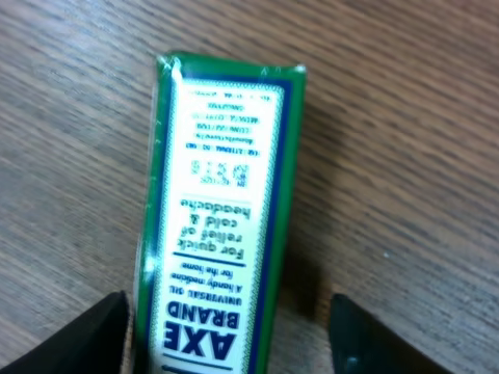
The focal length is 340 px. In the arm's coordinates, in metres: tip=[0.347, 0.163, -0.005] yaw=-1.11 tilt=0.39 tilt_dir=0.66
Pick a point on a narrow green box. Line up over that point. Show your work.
Narrow green box: at (229, 103)
Spot straight below the gripper: (226, 309)
Offset right in the image: about 0.002 m
Offset up in the image: about 0.054 m
Image right, in the arm's axes = (cos(yaw), sin(yaw)) = (cos(-1.11), sin(-1.11)) = (0.445, -0.896)
Image up, in the arm's axes = (-sin(yaw), cos(yaw)) = (0.896, 0.445)
Move = offset right * image right + offset up * image up = 0.002 * (0.445, -0.896) + 0.054 * (0.896, 0.445) = (0.049, 0.022) m
New position = tip + move = (0.347, 0.163) + (0.049, 0.022) = (0.396, 0.185) m
Length of the move = sqrt(0.049^2 + 0.022^2) = 0.054 m
Lined up to begin with (within 0.02 m)? 0.054 >= 0.02, so no
